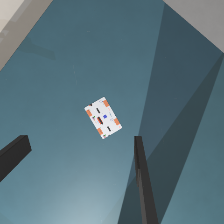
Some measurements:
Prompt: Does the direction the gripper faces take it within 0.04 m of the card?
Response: no

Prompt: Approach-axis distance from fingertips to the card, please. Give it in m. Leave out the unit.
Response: 0.218

